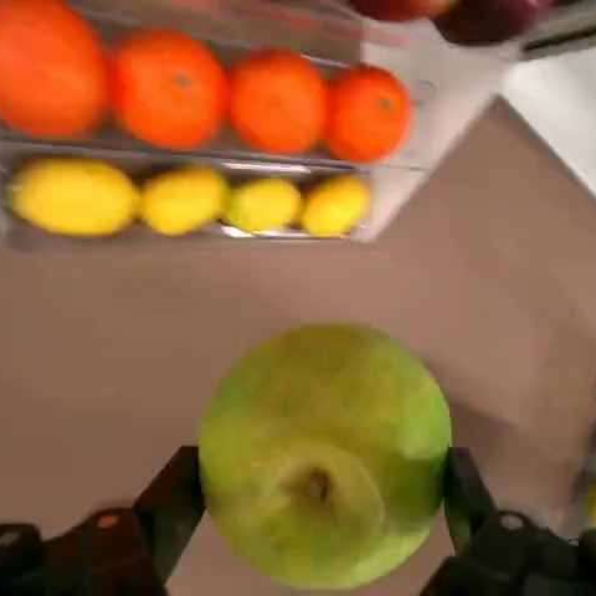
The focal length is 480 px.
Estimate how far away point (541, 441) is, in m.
0.874
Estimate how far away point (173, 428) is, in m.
0.514
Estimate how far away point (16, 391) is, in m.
0.430
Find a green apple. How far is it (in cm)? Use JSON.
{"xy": [324, 452], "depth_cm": 11.9}
